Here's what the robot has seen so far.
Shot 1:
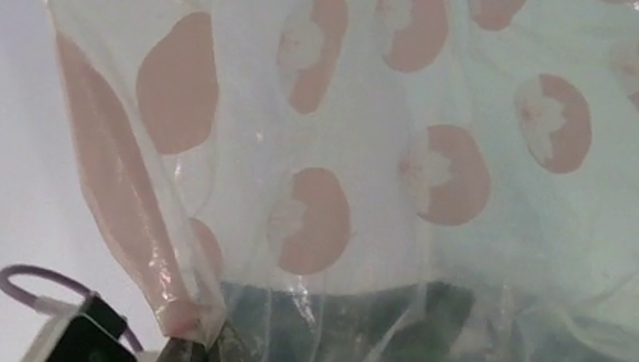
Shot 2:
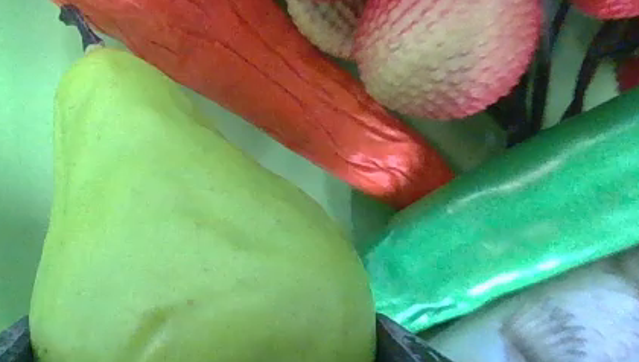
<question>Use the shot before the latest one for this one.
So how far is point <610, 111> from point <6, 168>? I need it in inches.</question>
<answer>22.6 inches.</answer>
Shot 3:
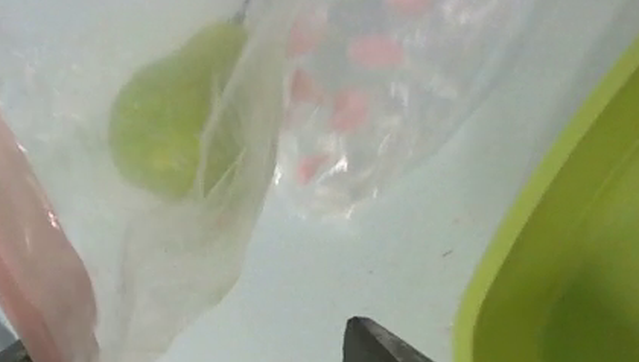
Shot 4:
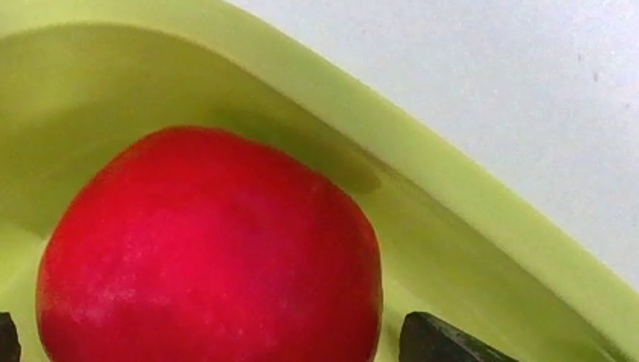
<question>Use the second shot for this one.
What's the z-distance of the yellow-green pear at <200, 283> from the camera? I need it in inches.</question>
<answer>4.0 inches.</answer>
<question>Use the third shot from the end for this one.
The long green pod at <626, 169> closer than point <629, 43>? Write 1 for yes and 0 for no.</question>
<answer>1</answer>
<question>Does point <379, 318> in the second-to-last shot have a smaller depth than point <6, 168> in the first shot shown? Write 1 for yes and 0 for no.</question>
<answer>1</answer>
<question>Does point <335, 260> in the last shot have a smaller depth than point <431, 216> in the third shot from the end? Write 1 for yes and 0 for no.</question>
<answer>1</answer>
